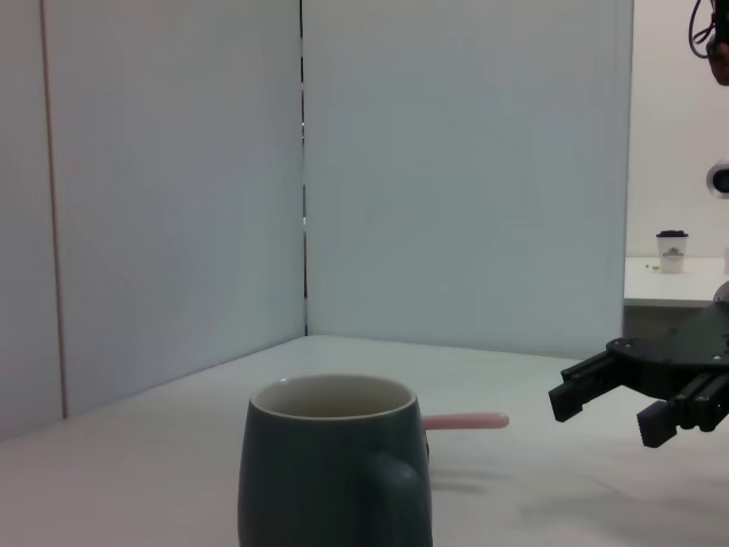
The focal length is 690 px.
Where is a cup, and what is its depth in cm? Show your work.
Position in the image: (335, 462)
Edge pixels: (242, 460), (426, 460)
Size in pixels = 426 - 242 = 184 px
Actual size ≈ 7.9 cm
Distance = focal length · actual size / size in pixels = 690 · 7.9 / 184 = 29.6 cm
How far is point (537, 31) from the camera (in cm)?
75.9
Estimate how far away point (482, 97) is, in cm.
79.6
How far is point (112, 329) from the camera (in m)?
0.634
